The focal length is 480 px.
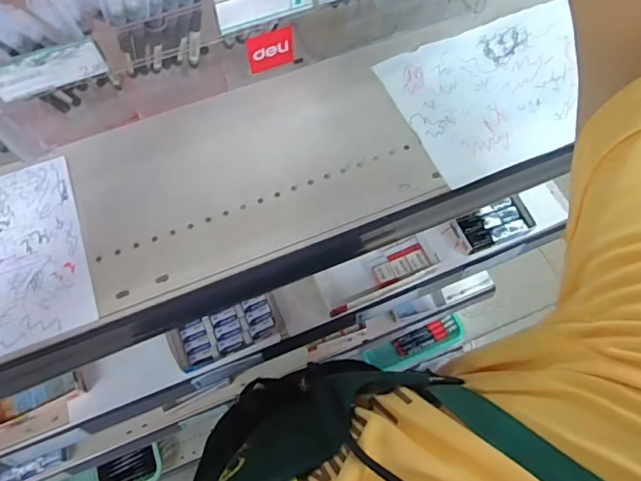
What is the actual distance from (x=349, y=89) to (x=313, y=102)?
0.118ft

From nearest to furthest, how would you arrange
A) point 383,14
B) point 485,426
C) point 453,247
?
1. point 485,426
2. point 383,14
3. point 453,247

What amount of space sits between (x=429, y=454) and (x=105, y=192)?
30.3cm

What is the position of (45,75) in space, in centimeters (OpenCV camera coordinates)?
(-19.7, -11.8, 33.8)

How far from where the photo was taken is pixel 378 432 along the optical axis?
30.0 cm

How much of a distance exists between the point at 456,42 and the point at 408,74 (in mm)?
62

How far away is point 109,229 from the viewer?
0.372 metres

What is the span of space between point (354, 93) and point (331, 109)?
2.8cm

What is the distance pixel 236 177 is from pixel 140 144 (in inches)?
3.37

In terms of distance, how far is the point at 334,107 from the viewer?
1.365 feet

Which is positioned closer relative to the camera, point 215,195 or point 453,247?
point 215,195

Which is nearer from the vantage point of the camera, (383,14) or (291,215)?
(291,215)

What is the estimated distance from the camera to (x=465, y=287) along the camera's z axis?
3.376ft

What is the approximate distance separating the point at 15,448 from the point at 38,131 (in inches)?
17.65

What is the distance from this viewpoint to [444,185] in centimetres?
38.4

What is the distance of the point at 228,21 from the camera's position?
35.9 cm

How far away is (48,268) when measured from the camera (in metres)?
0.358

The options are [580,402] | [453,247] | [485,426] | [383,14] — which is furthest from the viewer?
[453,247]

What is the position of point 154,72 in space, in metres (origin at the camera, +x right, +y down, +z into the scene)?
(-0.145, -0.147, 0.414)

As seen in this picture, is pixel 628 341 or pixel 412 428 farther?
pixel 412 428

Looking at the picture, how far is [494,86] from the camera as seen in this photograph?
426 mm

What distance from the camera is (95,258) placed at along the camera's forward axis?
362mm

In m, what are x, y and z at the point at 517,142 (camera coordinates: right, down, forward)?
(0.161, -0.080, 0.393)
